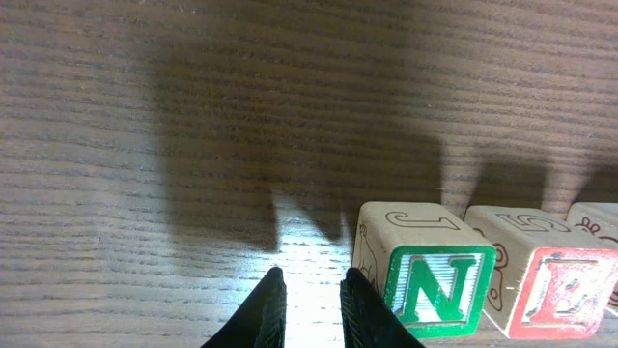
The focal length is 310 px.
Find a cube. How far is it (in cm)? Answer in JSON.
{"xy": [423, 259], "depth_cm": 7.9}
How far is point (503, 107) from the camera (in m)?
0.103
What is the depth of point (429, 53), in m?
0.096
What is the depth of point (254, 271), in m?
0.109
